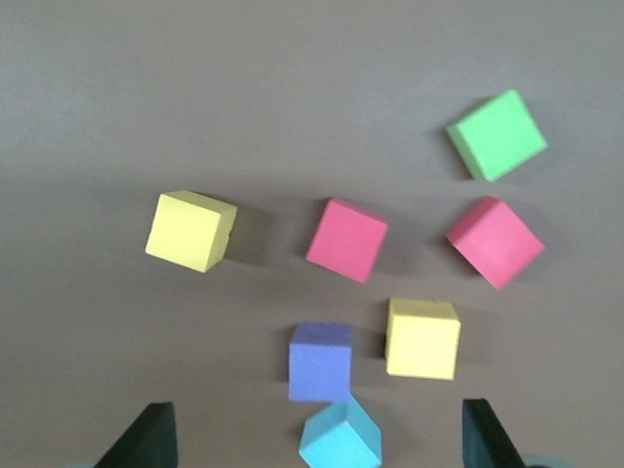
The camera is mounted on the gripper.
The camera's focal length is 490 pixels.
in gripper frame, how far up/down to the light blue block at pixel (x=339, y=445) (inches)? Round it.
down: 8
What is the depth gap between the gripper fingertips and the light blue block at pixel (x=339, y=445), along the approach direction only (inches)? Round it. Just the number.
12
